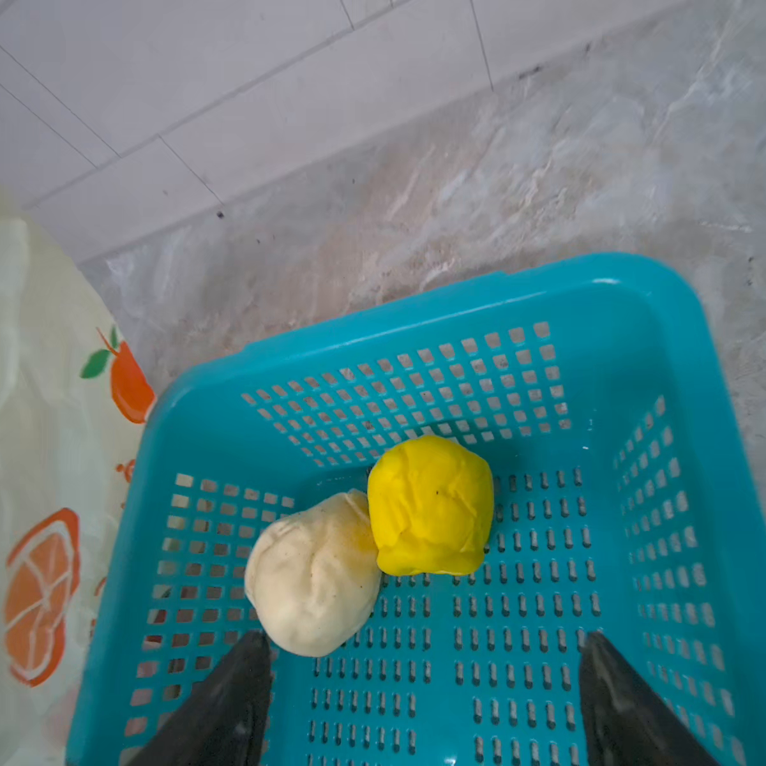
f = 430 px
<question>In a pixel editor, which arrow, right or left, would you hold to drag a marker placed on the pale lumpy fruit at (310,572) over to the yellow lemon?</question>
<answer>right</answer>
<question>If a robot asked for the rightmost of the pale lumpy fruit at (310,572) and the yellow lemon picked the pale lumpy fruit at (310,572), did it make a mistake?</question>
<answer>yes</answer>
